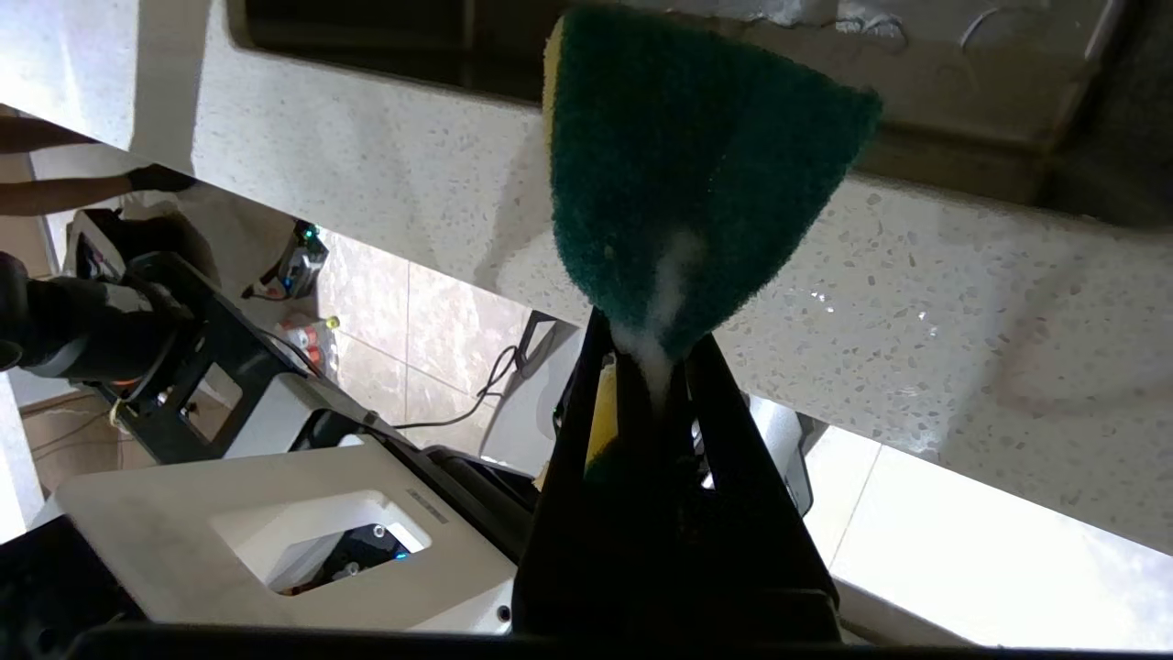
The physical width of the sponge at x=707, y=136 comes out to 4.2 centimetres.
